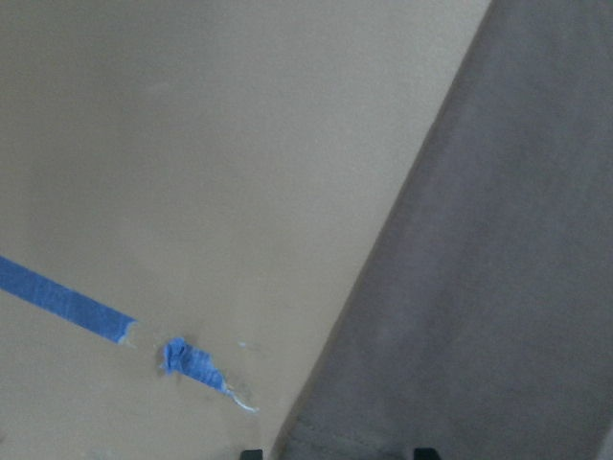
From this vantage point, how far off is point (x=8, y=342) (cm)? Tell me briefly.
Along the camera's viewing axis, point (x=8, y=342) is 15.0 centimeters out.
How far off is point (x=499, y=270) from whoever took this picture (cm)? Tell me briefly.
Seen from the camera, point (x=499, y=270) lies at a depth of 15.7 centimeters.
distance camera point (x=326, y=294)
I need it in cm. Tell me briefly.
Point (x=326, y=294) appears at a camera distance of 15.5 centimeters.
